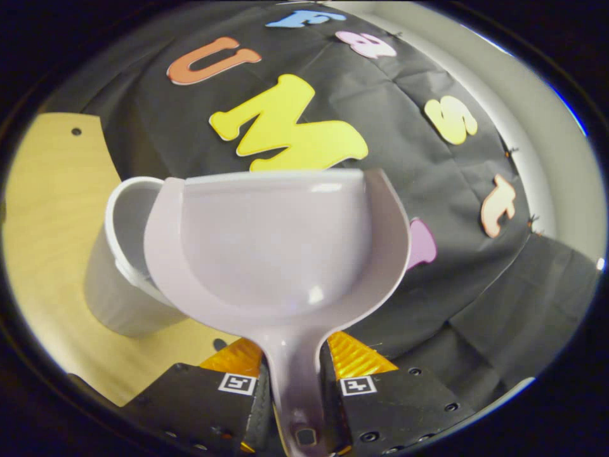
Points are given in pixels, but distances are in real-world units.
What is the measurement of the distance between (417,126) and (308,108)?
296mm

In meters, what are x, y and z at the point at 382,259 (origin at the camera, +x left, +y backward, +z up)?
(-0.067, -0.168, -0.029)

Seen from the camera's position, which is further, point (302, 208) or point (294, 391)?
point (302, 208)

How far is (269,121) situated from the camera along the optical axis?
443 mm

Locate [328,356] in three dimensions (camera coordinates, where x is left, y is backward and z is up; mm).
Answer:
(-15, -96, -80)

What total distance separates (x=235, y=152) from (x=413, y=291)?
64.0 cm

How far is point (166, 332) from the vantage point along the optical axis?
0.29 metres

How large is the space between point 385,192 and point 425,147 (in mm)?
424

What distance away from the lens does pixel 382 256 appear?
0.17m

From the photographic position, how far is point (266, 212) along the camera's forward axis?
0.19 m

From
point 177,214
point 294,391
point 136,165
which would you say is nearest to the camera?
point 294,391

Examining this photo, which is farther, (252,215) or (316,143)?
(316,143)

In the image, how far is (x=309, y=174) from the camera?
20.3cm

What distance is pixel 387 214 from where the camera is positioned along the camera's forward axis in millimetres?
183

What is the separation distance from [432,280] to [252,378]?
0.62 meters

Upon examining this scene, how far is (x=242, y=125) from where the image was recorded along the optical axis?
0.44 m

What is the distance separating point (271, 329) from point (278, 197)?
0.13 meters

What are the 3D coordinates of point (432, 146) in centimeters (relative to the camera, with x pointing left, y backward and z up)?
(-35.5, -46.1, 26.9)

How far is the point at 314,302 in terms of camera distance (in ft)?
0.53

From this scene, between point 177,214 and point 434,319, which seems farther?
point 434,319

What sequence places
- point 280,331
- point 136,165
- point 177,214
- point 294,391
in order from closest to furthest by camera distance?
point 294,391 → point 280,331 → point 177,214 → point 136,165

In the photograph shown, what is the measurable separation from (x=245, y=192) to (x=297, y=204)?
0.173 ft

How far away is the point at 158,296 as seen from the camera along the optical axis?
0.427 ft
